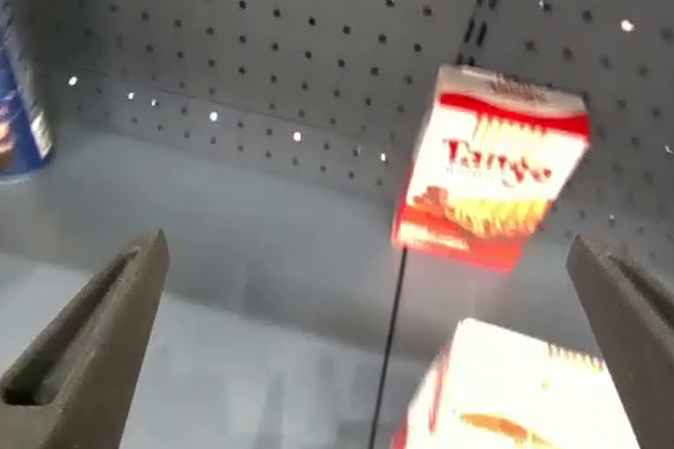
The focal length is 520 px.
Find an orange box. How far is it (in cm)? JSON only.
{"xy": [502, 146], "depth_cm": 36.3}
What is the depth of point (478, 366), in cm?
22.9
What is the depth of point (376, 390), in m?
0.374
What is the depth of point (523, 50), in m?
0.357
